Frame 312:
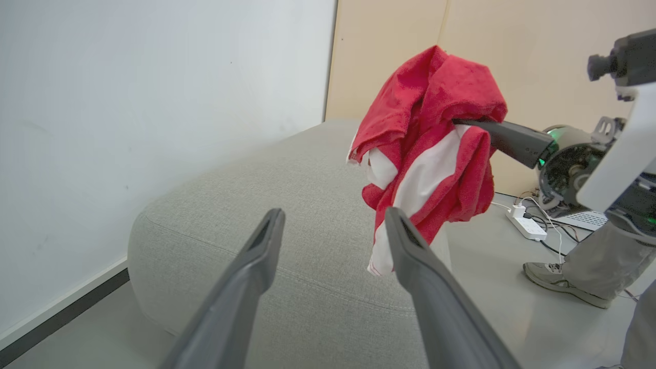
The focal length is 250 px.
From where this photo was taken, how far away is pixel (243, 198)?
Around 17.5 inches.
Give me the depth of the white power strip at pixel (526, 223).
Around 42.8 inches.
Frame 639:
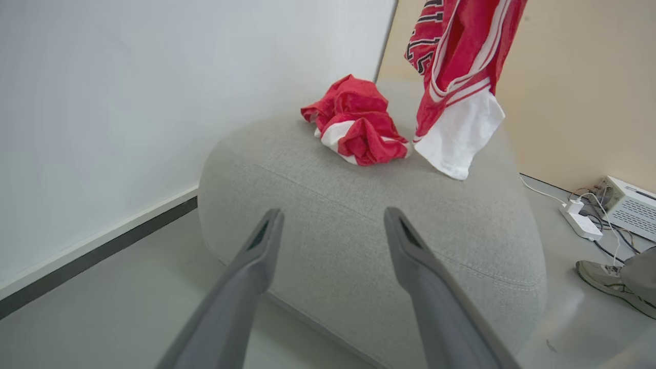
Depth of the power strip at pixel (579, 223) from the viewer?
It's 38.6 inches away.
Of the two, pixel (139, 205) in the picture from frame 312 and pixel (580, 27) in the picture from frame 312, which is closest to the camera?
It looks like pixel (139, 205) in the picture from frame 312 is nearer.
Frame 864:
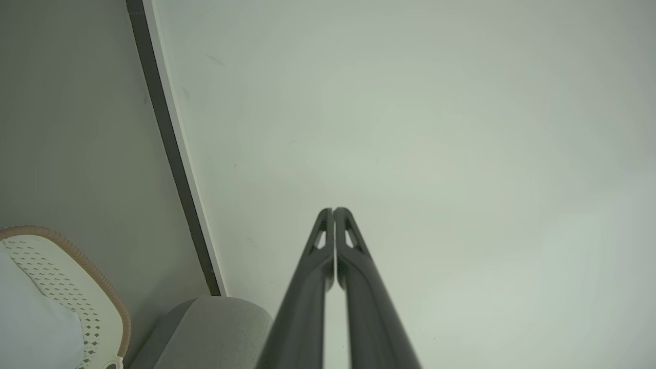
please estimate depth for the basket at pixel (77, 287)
It's 14.5 inches away.
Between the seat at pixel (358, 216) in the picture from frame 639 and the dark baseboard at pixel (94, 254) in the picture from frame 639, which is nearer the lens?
I'd say the seat.
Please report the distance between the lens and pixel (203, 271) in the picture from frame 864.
Around 36.5 inches.
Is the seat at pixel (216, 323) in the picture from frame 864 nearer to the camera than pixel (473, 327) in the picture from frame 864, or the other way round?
Should be the seat at pixel (216, 323) in the picture from frame 864.
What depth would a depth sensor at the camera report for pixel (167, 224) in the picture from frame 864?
Depth: 28.7 inches.
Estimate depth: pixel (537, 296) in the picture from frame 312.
Pixel (537, 296) in the picture from frame 312 sits about 30.0 inches away.
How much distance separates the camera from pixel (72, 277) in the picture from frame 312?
I'd estimate 21.0 inches.
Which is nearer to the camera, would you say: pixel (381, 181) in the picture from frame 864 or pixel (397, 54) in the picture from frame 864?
Pretty sure it's pixel (397, 54) in the picture from frame 864.
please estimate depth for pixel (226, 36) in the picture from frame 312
Around 29.5 inches.
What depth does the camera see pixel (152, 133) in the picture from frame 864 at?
About 26.0 inches from the camera.
